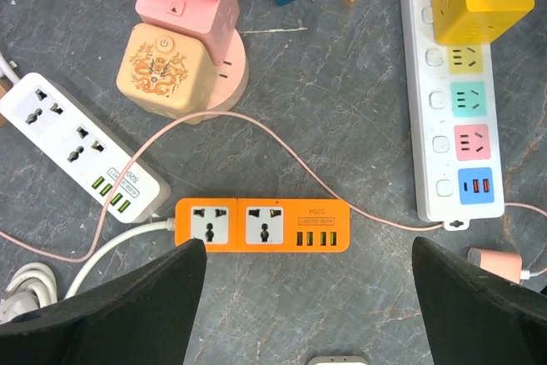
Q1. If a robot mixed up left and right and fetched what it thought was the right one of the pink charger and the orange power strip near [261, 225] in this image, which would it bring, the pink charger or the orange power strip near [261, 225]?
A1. The orange power strip.

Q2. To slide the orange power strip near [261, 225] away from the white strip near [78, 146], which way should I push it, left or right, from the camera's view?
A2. Right.

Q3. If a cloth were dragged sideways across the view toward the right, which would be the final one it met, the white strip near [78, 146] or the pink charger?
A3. The pink charger.

